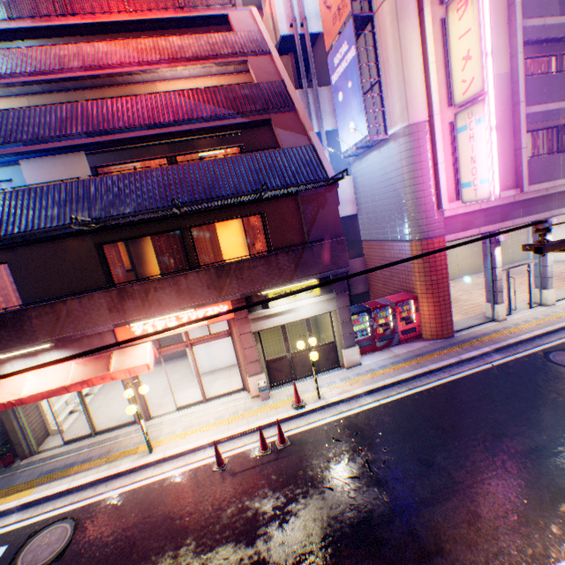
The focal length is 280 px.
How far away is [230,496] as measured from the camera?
23.8 feet

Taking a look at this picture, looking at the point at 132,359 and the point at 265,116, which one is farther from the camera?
the point at 265,116

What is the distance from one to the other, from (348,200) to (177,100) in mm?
9543

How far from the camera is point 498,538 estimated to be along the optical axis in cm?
525

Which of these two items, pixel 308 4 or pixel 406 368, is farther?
pixel 308 4

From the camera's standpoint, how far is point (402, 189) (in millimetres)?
11922

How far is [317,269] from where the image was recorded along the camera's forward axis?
9898mm

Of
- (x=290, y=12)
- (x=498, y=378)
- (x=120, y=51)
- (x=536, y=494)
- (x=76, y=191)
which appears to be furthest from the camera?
(x=290, y=12)

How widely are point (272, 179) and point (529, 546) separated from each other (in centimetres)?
1044

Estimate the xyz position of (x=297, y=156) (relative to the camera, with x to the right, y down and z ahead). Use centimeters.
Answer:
(55, -446, 1002)

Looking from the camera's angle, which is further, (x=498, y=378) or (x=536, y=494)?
(x=498, y=378)

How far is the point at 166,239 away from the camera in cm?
1030

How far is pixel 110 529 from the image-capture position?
23.1 feet

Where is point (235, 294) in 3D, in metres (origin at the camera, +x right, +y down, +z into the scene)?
(-1.58, 0.40, 9.43)

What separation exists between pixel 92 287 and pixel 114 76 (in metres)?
8.66

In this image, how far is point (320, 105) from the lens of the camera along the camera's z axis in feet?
48.8

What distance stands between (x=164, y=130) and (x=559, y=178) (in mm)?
16573

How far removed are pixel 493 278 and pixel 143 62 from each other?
58.0 feet

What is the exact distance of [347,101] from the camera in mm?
12711

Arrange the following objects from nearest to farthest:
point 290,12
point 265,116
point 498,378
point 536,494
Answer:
point 536,494 → point 498,378 → point 265,116 → point 290,12

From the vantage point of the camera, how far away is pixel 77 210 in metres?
8.45

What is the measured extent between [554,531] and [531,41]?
17.9 m

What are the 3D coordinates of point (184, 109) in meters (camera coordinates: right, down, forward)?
(-3.68, -6.46, 10.57)
